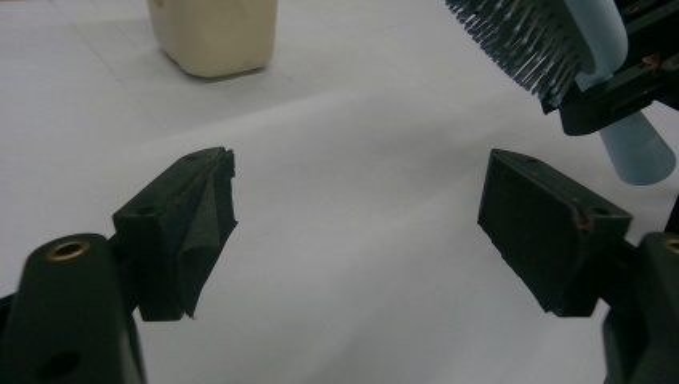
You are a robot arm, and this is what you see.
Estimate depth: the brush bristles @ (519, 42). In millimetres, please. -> Roughly 143 millimeters
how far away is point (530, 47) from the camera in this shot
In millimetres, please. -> Roughly 143 millimeters
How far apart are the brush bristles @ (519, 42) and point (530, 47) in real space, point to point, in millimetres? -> Roughly 5 millimeters
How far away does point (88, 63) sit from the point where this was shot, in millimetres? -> Roughly 268 millimeters
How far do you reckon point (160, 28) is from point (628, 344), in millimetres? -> Roughly 323 millimeters
